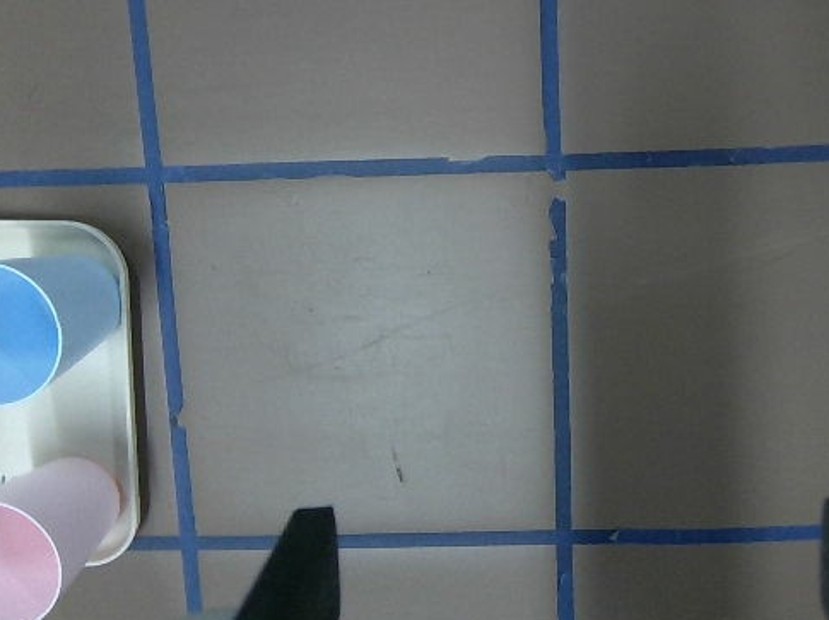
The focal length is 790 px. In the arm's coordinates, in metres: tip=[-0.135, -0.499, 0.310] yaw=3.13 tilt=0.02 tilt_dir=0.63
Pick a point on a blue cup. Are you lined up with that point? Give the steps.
Blue cup: at (58, 301)
Where the gripper would land: (547, 263)
Offset right in the image ≈ -0.255 m
Offset up in the image ≈ -0.003 m
Image right, in the arm's axes = (cos(yaw), sin(yaw)) = (cos(3.13), sin(3.13)) = (-1.000, 0.012)
Image up, in the arm's axes = (-sin(yaw), cos(yaw)) = (-0.012, -1.000)
Move = offset right · image right + offset up · image up = -0.255 · (-1.000, 0.012) + (-0.003) · (-0.012, -1.000) = (0.255, 0.000) m
Goal = tip + move = (-0.135, -0.499) + (0.255, 0.000) = (0.120, -0.499) m
Length of the move = √(0.255² + 0.000²) = 0.255 m
Lined up (within 0.02 m)? 0.255 ≥ 0.02, so no
